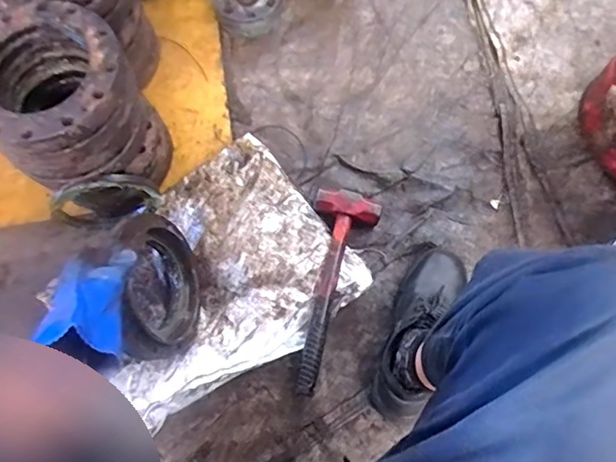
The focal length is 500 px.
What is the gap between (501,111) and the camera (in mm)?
869

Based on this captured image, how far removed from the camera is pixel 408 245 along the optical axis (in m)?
0.811

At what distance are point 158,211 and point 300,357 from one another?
0.324m

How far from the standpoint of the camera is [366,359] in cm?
76.6

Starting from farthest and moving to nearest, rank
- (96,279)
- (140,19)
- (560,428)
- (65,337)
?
1. (140,19)
2. (96,279)
3. (65,337)
4. (560,428)

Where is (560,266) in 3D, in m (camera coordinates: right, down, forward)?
(0.177, 0.025, 0.351)

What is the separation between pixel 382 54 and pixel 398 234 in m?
0.339

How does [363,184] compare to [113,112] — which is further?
[363,184]

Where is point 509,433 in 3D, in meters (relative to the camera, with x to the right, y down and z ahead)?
(0.131, 0.131, 0.325)

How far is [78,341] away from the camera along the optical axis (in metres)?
0.455

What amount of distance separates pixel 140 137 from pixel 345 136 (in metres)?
0.343

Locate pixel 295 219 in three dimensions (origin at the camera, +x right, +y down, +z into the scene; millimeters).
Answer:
(-20, -18, 807)

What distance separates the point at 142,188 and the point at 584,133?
738 mm

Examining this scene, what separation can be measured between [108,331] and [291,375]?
1.090 feet

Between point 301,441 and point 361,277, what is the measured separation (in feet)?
0.842

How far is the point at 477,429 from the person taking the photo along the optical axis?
1.108 ft

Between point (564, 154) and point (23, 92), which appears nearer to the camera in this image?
point (23, 92)

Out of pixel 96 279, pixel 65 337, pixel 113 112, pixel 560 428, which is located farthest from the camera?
pixel 113 112

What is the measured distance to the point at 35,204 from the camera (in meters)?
0.870

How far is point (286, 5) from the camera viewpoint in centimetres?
93.5

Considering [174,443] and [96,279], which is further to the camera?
[174,443]

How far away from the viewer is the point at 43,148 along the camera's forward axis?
60.1 cm

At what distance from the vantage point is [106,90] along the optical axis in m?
0.593
